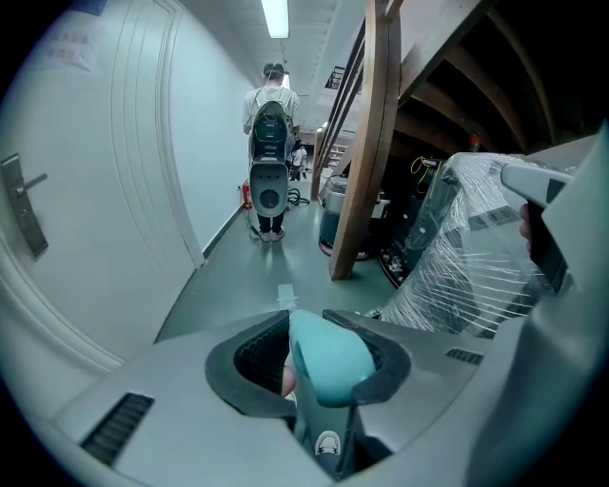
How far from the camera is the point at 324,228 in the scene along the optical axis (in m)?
1.411

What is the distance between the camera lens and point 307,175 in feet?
13.712

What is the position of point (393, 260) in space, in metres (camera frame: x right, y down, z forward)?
(0.846, 0.172, 1.239)

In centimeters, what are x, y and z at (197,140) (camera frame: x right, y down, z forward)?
(-92.6, -88.2, 90.9)

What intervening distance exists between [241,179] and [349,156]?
1.708m

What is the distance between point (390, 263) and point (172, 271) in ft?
6.062

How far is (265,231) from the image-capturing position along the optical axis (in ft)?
5.317

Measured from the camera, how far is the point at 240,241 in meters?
1.600

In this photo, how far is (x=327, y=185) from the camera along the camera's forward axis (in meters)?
1.350

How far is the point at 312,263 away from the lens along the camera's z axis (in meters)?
1.369

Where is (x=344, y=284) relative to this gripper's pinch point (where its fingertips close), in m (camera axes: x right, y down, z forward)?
(0.334, 0.312, 1.063)

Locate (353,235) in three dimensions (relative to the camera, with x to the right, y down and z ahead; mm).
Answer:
(331, -46, 945)

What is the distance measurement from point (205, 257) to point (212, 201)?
0.602 m

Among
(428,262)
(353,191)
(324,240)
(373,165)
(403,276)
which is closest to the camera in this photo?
(428,262)

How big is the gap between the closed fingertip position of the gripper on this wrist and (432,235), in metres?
0.544

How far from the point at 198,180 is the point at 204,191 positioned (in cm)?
14.1

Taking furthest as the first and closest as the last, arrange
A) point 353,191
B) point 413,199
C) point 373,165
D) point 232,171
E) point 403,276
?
point 232,171
point 403,276
point 413,199
point 353,191
point 373,165

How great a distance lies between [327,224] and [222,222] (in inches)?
50.85

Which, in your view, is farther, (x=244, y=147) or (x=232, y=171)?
(x=244, y=147)

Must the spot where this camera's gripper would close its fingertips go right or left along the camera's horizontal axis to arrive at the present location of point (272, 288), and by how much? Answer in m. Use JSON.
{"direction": "left", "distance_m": 0.267}

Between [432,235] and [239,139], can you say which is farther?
[239,139]

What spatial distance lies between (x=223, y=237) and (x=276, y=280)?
97.5 centimetres

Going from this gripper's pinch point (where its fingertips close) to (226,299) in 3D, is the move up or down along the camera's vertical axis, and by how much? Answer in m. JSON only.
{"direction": "down", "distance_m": 0.385}

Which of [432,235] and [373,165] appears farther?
[373,165]

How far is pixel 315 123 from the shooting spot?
3.740m

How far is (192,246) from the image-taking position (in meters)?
1.055

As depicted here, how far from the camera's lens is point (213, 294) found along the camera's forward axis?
0.993 m
